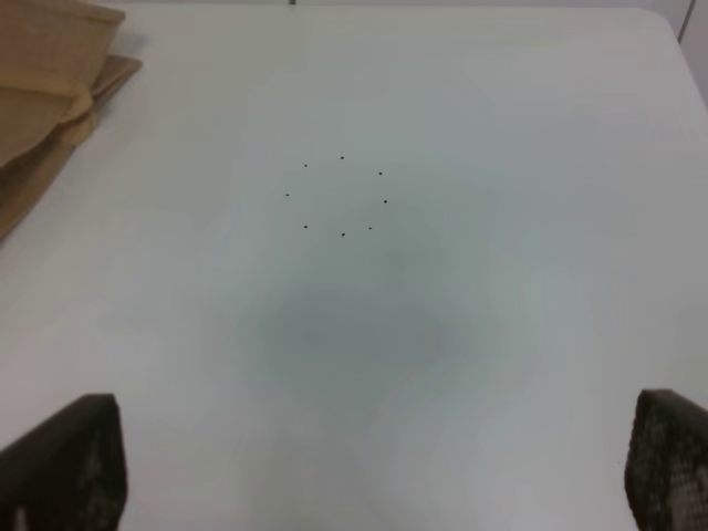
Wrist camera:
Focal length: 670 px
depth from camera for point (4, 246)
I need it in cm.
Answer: 48.4
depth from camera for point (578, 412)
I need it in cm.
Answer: 40.5
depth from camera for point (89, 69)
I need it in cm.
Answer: 56.3
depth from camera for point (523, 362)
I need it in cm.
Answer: 42.6
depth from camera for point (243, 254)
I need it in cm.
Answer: 48.1
